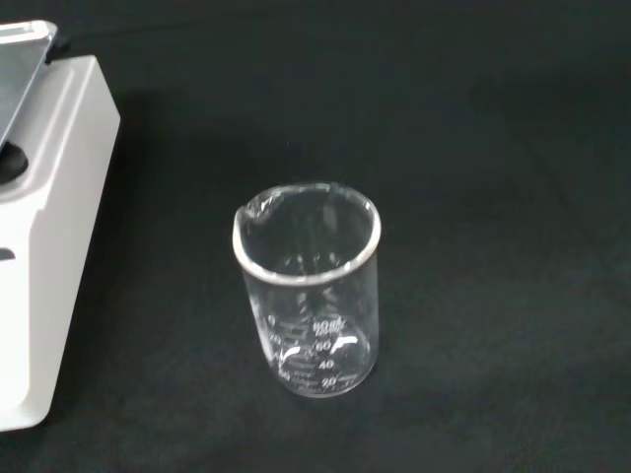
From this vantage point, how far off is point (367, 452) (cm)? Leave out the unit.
22.9
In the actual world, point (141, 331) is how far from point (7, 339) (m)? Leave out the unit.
0.059
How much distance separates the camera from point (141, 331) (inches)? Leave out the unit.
11.2
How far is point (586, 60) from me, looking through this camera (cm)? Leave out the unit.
42.5
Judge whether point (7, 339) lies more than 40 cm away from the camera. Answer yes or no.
no
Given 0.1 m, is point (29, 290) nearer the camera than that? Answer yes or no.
no
